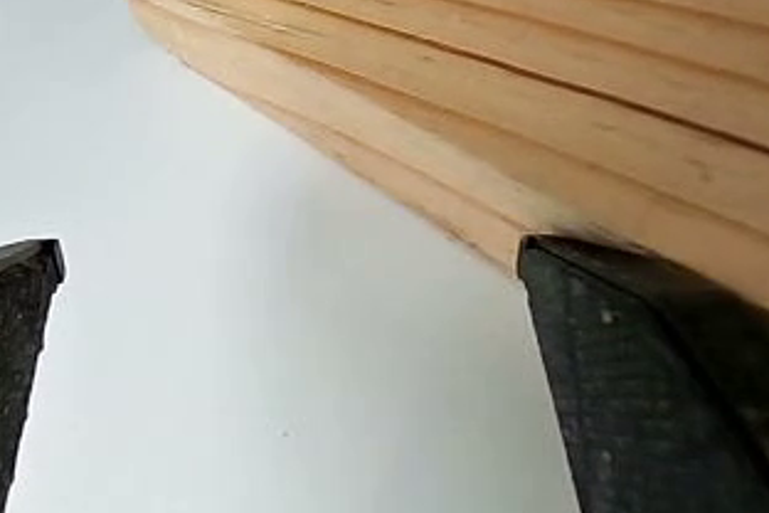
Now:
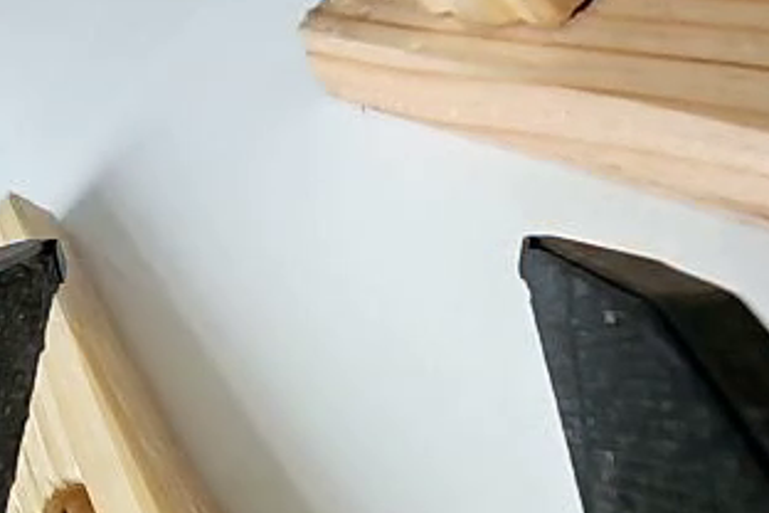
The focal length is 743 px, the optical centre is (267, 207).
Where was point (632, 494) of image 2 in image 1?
on the gripper
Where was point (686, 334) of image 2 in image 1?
on the gripper
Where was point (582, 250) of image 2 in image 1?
on the gripper
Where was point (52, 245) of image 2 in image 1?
on the gripper
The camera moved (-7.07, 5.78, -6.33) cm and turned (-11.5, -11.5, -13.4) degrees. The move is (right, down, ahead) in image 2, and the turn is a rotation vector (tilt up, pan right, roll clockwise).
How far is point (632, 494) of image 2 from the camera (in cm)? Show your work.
Match in image 1: it moves with the camera, so can't triangulate
Depth by eye ≈ 7.2 cm
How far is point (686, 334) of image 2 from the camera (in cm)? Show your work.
Match in image 1: it moves with the camera, so can't triangulate
Depth by eye ≈ 6.5 cm
